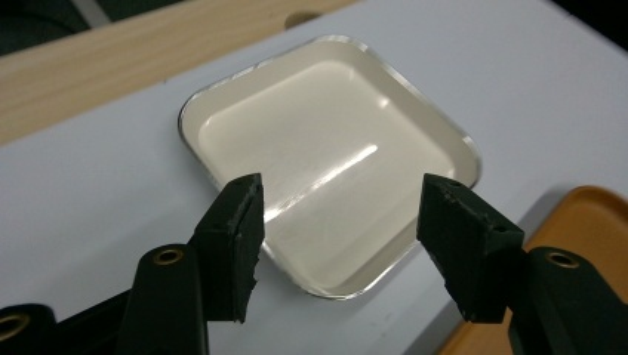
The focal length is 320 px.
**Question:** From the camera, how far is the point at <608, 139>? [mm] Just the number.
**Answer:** 267

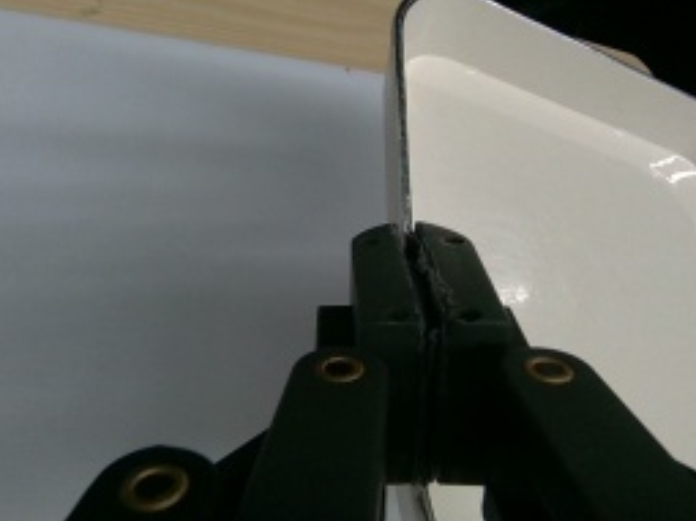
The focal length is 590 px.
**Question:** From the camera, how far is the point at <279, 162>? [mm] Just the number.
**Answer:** 238

